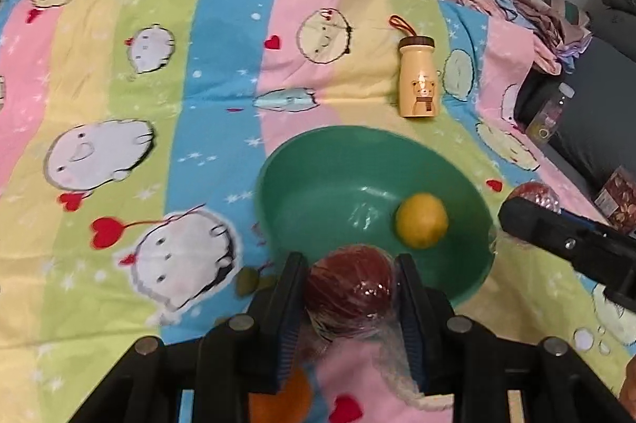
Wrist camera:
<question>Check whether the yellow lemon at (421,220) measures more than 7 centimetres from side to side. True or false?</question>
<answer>False.</answer>
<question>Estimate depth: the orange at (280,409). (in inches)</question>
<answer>6.3</answer>
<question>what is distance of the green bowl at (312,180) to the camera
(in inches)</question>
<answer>13.0</answer>
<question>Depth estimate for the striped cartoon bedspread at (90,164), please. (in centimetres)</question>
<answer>29.5</answer>
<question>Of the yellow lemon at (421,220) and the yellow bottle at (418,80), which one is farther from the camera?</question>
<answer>yellow bottle</answer>
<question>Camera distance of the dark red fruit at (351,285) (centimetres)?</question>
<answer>10.1</answer>
